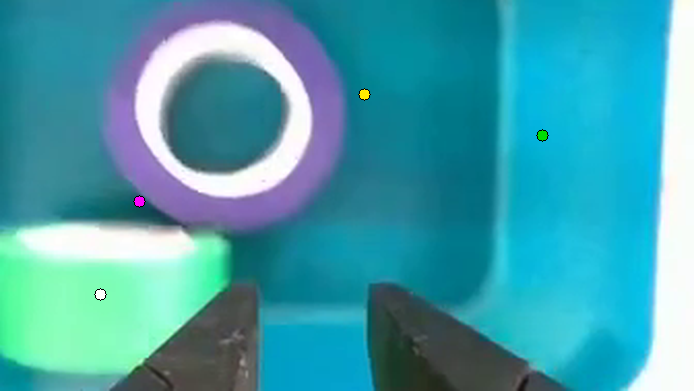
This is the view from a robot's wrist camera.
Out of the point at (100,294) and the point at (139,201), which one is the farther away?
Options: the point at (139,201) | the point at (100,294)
the point at (139,201)
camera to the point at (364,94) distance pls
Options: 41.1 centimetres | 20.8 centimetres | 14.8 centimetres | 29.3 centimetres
20.8 centimetres
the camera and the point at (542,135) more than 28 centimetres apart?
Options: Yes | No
No
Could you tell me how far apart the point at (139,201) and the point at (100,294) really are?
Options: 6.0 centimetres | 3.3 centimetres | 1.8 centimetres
6.0 centimetres
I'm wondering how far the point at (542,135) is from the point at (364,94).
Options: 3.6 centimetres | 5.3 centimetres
5.3 centimetres
